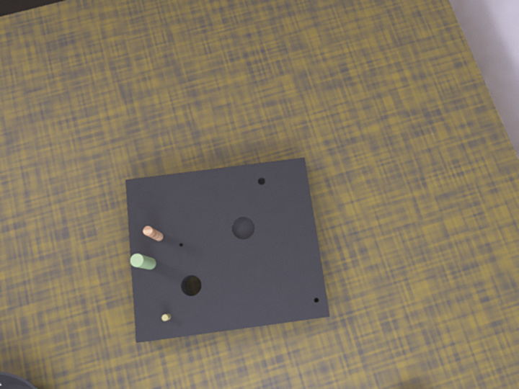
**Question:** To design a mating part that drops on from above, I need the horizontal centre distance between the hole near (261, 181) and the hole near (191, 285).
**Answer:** 14 cm

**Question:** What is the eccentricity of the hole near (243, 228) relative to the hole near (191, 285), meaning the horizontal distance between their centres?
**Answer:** 9 cm

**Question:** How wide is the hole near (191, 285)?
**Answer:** 2 cm

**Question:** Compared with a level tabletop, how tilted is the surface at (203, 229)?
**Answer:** 0°

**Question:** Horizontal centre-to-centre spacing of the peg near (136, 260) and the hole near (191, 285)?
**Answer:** 5 cm

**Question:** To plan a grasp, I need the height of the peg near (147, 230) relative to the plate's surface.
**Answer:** 5 cm

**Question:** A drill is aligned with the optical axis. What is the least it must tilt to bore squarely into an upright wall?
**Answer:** 78°

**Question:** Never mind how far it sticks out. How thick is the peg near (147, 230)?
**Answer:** 1 cm

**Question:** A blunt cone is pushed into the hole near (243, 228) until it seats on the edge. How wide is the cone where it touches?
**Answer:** 3 cm

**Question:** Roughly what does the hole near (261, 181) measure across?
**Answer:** 1 cm

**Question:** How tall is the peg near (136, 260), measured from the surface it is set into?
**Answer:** 5 cm

